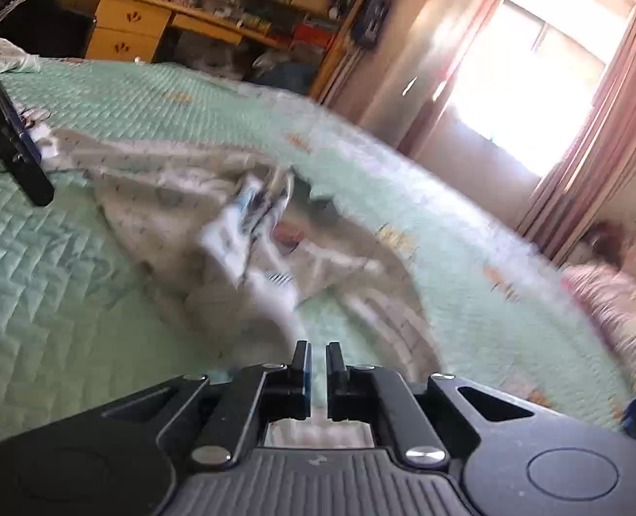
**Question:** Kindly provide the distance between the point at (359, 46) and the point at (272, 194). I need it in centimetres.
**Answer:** 220.7

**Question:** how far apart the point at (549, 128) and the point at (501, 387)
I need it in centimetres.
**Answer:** 253.8

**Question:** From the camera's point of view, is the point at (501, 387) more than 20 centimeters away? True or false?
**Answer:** True.

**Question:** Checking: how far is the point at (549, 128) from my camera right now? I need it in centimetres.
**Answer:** 214.9

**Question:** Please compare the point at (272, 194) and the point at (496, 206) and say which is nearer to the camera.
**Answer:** point at (272, 194)

